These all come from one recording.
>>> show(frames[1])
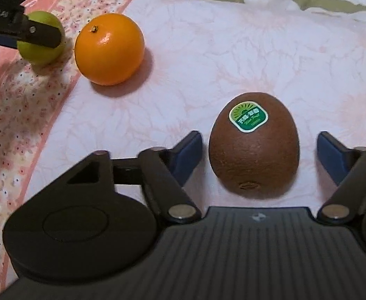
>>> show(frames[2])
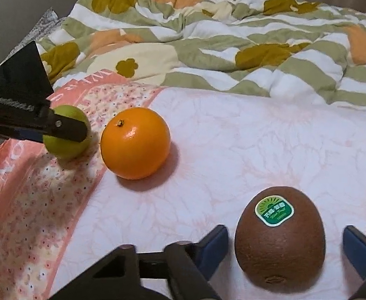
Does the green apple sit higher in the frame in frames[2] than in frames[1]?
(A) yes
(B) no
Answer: (B)
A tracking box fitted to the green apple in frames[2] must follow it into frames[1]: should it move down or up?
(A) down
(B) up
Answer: (B)
